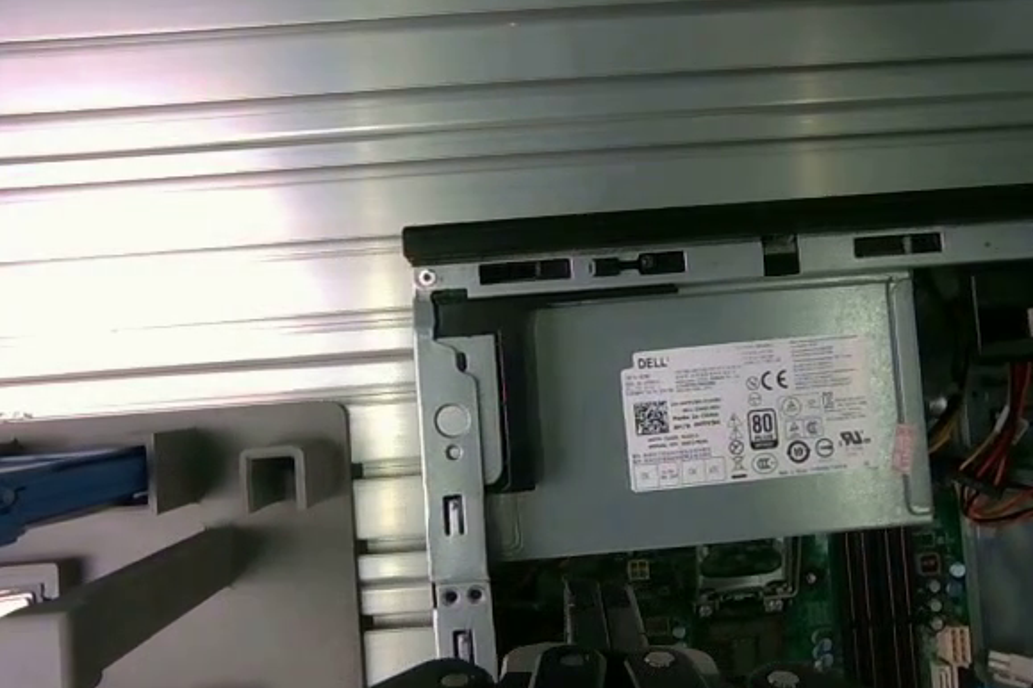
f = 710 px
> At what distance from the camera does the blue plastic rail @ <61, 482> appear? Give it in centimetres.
27.1 cm
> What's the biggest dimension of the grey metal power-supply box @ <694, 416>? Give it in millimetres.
119 mm
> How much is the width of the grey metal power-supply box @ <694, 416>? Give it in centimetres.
7.7 cm
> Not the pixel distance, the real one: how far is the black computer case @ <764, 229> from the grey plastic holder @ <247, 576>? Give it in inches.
12.2 in
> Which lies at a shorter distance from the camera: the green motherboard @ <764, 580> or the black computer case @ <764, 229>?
the black computer case
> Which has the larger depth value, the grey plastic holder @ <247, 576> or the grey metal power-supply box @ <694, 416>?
the grey plastic holder
